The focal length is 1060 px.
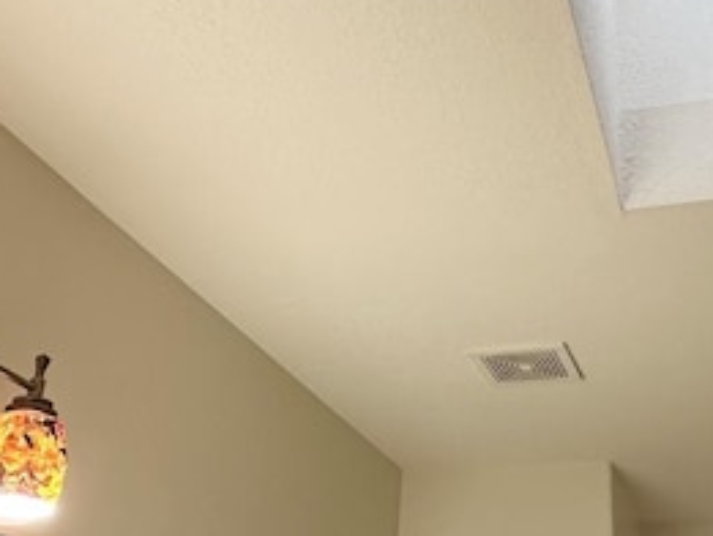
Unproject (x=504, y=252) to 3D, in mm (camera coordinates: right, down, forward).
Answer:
(254, -26, 1797)

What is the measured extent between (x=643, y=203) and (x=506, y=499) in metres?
1.45

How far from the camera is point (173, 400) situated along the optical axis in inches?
75.8

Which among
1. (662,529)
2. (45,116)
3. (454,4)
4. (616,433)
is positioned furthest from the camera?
(662,529)

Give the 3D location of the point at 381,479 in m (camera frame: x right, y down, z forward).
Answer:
(0.07, 0.56, 2.86)

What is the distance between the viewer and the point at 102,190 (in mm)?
1699

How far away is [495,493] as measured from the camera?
289cm

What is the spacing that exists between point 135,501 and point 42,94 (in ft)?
2.32

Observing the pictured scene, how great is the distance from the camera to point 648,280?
1.84m

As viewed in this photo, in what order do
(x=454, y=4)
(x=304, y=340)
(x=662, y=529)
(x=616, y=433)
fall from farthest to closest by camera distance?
(x=662, y=529) > (x=616, y=433) > (x=304, y=340) > (x=454, y=4)

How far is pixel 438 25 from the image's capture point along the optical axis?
1279 mm

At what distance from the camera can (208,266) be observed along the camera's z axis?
1.92 meters

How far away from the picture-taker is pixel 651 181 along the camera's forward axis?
64.0 inches

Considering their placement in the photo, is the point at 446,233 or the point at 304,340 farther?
the point at 304,340

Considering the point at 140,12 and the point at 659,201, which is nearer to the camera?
the point at 140,12

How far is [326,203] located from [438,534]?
1499 millimetres

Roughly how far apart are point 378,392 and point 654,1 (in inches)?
43.5

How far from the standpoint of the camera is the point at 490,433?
8.74ft

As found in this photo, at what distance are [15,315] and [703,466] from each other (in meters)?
1.94

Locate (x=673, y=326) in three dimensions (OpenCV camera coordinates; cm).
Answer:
(61, 11, 201)

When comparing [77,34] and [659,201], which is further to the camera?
[659,201]

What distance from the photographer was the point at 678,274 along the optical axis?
1.81 meters

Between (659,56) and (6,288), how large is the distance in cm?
107
